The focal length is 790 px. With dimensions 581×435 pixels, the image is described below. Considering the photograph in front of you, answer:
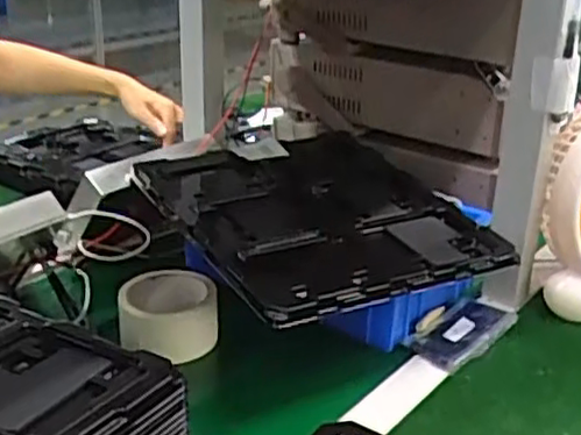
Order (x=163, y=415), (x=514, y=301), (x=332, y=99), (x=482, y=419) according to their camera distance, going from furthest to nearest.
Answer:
(x=332, y=99), (x=514, y=301), (x=482, y=419), (x=163, y=415)

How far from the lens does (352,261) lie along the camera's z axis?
2.340ft

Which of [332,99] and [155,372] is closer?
[155,372]

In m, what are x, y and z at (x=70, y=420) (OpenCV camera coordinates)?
(-0.132, 0.122, 0.477)

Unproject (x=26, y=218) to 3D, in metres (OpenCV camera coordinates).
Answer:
(-0.263, 0.001, 0.795)

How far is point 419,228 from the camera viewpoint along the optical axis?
31.00 inches

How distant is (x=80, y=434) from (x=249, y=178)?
451 millimetres

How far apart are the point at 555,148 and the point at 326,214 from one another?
0.235 m

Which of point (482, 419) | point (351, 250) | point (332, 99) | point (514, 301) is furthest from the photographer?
point (332, 99)

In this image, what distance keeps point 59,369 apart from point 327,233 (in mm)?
303

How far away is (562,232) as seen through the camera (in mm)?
794

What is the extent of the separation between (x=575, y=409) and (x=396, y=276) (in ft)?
0.644

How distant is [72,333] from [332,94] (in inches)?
20.85

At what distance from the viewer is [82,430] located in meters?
0.464

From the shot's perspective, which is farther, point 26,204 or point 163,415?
point 26,204

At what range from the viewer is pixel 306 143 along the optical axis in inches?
37.35

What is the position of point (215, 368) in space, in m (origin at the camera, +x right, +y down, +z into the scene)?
(-0.071, 0.145, 0.759)

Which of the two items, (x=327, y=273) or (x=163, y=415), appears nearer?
(x=163, y=415)

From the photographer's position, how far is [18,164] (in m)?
1.183

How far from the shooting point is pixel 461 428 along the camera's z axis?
647mm

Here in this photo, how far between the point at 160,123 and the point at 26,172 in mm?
208

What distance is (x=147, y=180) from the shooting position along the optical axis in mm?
869

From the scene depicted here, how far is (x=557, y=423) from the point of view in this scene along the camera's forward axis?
66.0 centimetres
